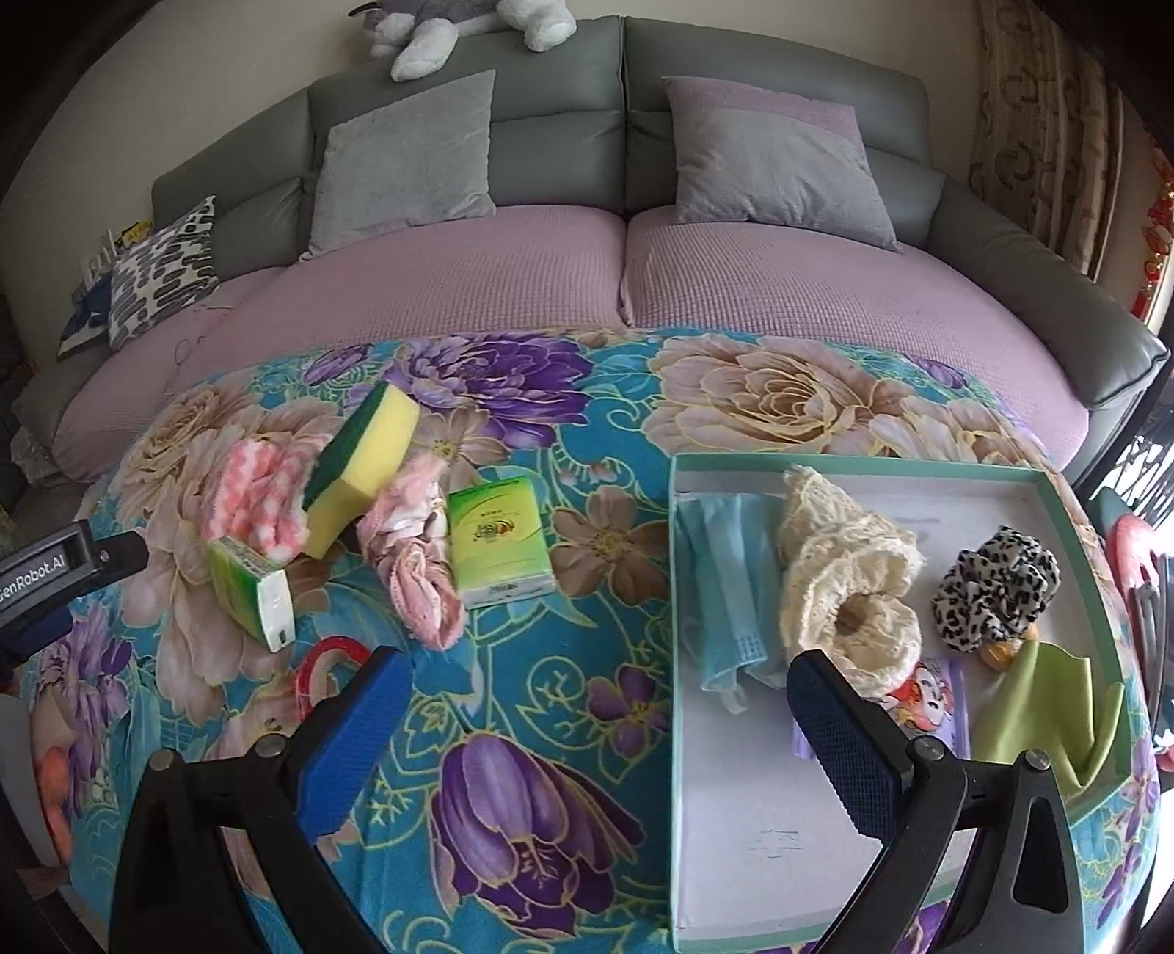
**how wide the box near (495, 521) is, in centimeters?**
4.6 cm

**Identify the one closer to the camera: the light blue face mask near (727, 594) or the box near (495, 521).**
the light blue face mask

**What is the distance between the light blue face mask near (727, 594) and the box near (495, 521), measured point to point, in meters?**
0.116 m

